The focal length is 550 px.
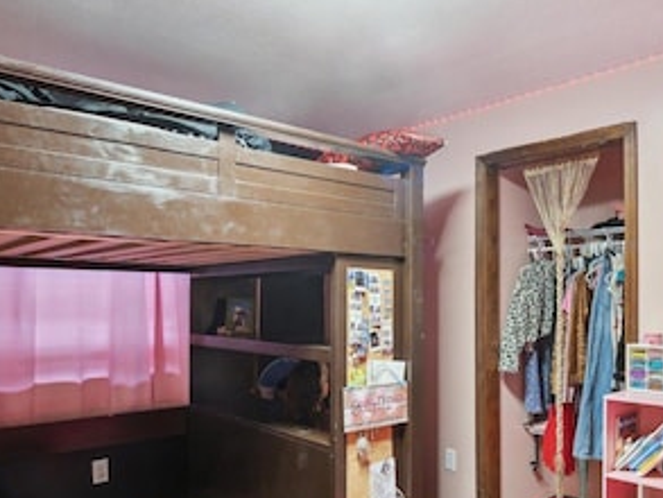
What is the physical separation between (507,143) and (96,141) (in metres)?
2.07

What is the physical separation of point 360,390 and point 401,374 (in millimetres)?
233

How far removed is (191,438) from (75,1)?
2258 mm

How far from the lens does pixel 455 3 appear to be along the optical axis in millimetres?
2088

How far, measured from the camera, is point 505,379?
3174mm

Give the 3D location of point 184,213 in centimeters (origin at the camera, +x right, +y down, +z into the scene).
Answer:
(-44, -9, 188)

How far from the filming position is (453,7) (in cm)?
212

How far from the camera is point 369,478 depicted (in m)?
2.27

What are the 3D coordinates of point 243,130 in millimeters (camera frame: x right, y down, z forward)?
(-284, -401, 2102)

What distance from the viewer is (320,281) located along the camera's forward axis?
107 inches

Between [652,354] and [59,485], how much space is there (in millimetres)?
3024

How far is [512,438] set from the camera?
3.16 m

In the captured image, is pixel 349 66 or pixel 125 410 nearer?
pixel 349 66

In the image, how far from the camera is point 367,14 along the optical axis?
2220 millimetres

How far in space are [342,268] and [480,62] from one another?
1167 mm

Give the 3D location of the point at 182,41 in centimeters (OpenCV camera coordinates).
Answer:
(-58, -83, 255)

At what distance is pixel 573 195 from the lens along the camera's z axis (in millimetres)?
3034

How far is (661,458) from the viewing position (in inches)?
75.8

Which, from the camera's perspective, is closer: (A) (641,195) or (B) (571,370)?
(A) (641,195)

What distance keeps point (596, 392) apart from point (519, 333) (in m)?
0.54
